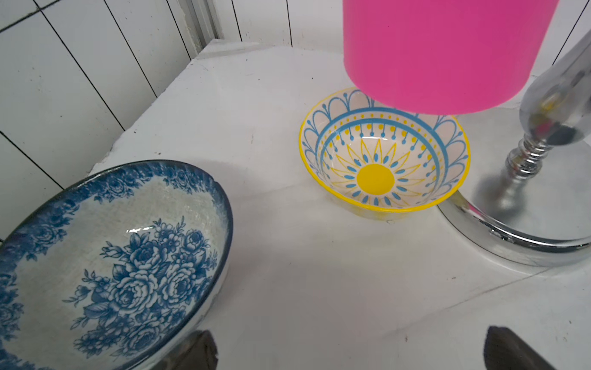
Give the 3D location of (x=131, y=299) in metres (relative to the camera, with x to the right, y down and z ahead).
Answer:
(-0.099, 0.066, 0.197)

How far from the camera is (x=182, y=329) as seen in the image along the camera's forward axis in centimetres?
15.2

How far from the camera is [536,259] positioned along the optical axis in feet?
0.586

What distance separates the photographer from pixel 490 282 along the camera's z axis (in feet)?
0.585

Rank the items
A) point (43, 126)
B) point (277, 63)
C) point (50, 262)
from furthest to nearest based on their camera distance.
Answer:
point (277, 63), point (43, 126), point (50, 262)

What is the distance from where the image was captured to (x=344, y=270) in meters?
0.196

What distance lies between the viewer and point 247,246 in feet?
0.698

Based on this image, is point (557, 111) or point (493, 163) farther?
point (493, 163)

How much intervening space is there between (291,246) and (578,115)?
0.200 metres

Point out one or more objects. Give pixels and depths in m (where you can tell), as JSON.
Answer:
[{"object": "table lamp", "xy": [539, 203], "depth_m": 0.198}, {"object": "yellow patterned bowl", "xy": [383, 158], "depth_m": 0.244}, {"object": "pink glass", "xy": [451, 6]}, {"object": "blue floral bowl", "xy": [103, 276], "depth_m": 0.205}]

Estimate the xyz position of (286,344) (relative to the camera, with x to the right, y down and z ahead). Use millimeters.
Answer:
(-4, 87, 176)

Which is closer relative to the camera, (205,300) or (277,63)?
(205,300)

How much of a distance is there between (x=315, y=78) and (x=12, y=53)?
0.858ft

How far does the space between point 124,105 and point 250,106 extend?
5.76 inches

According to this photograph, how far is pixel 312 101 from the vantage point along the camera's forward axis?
31.0cm

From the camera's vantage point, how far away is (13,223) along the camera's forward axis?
0.263m

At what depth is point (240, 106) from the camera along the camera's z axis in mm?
317

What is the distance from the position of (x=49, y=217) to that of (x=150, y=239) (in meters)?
0.058
